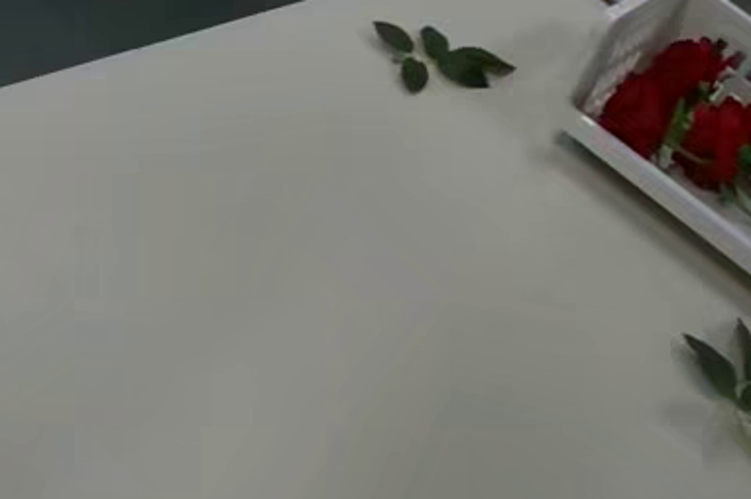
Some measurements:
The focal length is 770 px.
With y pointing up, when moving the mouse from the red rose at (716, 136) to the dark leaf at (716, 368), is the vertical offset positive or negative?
Negative.
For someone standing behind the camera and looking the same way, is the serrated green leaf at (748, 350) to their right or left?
Right.
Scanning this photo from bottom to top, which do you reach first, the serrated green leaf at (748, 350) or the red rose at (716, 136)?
The serrated green leaf.
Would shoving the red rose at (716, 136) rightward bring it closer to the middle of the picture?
No.
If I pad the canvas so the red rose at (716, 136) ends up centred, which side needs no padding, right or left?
Left.
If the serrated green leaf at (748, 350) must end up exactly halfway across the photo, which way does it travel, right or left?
Left.
